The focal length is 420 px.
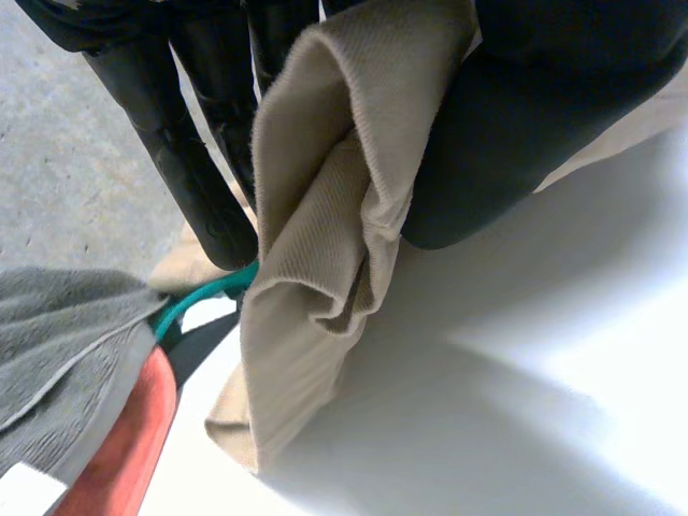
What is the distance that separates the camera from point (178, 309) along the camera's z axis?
13.63 inches

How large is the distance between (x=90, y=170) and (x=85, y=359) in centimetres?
38.3

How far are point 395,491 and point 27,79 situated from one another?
635mm

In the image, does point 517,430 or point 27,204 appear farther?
point 27,204

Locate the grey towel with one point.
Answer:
(63,354)

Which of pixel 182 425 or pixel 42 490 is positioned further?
pixel 182 425

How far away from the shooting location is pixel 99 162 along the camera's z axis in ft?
1.89

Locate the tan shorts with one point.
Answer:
(323, 280)

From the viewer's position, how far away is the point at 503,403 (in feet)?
0.57

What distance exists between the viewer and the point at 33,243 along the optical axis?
0.55 metres

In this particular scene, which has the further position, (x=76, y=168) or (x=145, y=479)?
(x=76, y=168)

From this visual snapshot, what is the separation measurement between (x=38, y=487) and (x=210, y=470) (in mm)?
92

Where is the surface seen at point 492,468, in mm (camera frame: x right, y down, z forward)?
(56, 78, 158)

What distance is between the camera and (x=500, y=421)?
0.17m

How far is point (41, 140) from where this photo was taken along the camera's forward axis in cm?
54.0

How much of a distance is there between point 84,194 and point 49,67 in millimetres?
161

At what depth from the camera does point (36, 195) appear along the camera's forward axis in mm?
546

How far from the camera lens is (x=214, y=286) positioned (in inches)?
14.20

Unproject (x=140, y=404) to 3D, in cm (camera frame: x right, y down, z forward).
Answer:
(-14.4, 10.1, 29.5)
